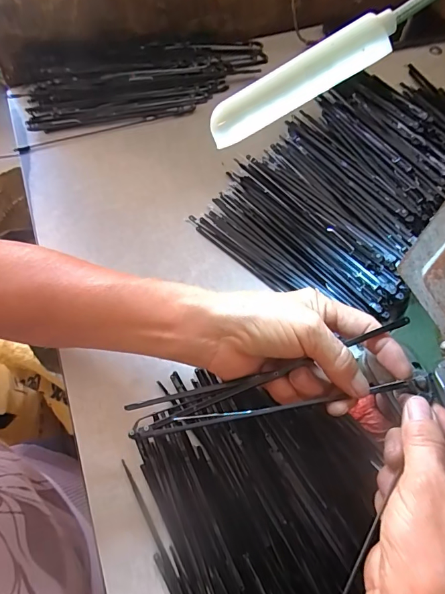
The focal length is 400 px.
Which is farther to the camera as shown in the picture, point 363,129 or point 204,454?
point 363,129

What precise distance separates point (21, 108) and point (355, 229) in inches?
15.76

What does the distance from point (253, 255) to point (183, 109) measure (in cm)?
22.5

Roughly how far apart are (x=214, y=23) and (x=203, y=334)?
19.55 inches

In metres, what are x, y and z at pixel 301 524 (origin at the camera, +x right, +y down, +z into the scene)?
(0.050, 0.143, 0.255)

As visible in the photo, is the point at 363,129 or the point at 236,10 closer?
the point at 363,129

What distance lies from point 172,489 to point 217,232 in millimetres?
223

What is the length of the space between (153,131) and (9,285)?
0.278m

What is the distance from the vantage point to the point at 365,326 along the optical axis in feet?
0.857

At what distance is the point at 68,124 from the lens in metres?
0.459

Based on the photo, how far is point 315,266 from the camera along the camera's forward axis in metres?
0.355

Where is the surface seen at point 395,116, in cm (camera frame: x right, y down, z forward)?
(18.8, -19.5, 43.9)

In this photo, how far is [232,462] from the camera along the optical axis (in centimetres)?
27.9

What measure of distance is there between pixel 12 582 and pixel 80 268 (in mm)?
177

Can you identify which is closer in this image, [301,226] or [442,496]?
[442,496]

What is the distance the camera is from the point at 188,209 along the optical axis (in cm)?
40.4

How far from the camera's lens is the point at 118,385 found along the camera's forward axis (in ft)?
1.057

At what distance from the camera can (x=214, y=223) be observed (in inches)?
15.49

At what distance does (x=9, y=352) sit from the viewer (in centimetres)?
41.9

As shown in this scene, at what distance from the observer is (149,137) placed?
0.464 meters

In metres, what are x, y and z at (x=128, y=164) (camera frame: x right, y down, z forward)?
(-0.103, -0.145, 0.443)

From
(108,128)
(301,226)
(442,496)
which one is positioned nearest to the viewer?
(442,496)

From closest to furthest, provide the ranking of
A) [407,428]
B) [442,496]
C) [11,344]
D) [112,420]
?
[442,496] → [407,428] → [112,420] → [11,344]
